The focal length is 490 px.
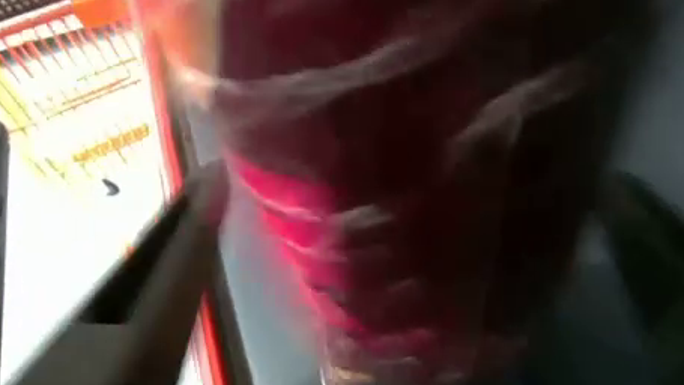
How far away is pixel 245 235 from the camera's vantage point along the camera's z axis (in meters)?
0.221

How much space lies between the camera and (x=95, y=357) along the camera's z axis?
73mm

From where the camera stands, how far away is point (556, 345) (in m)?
0.171

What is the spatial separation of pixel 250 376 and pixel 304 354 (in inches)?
0.81

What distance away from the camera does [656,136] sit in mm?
225

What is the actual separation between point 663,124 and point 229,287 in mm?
217

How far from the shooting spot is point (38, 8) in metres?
0.616

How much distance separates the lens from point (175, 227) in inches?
3.86

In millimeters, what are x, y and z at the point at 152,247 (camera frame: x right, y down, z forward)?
(-35, 10, 93)

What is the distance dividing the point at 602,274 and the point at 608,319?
1.9cm

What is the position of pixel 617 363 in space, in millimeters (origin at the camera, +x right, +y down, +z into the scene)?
(96, 60, 164)

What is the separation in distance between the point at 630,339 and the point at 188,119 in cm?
23.1

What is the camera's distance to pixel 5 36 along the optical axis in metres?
0.625

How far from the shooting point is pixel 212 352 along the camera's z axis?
0.188 metres

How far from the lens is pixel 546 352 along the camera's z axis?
171mm

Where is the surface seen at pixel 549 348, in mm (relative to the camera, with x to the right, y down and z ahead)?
(75, 56, 172)
